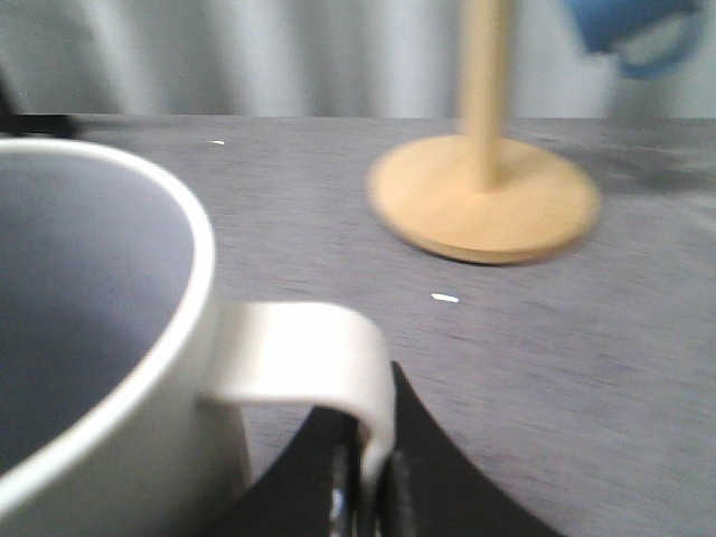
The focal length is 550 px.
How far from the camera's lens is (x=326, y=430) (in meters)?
0.09

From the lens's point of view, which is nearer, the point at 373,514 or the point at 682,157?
the point at 373,514

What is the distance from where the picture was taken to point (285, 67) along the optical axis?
46.7 centimetres

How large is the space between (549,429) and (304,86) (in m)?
0.36

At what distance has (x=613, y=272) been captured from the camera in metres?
0.28

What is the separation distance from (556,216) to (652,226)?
0.06 metres

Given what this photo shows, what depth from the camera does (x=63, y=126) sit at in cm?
46.3

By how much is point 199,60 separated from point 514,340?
372 millimetres

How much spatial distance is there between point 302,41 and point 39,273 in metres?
0.39

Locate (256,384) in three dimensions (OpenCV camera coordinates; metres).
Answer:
(-0.014, 0.017, 0.075)

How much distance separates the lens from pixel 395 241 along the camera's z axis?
31.8 centimetres

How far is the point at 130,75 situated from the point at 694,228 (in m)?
0.45

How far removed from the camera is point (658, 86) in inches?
16.80

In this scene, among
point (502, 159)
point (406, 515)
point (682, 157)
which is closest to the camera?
point (406, 515)

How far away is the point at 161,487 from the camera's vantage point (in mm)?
72

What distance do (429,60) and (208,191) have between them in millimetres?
203

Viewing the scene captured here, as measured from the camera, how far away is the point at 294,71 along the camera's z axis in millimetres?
467

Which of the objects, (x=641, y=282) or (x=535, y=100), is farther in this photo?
(x=535, y=100)

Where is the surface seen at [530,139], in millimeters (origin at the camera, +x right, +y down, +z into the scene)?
(125, -88, 411)

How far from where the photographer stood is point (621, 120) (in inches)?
16.75

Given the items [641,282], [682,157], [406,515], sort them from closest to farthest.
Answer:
1. [406,515]
2. [641,282]
3. [682,157]

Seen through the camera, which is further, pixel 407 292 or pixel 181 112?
pixel 181 112

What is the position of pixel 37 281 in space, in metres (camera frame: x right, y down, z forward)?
(-0.065, 0.005, 0.110)
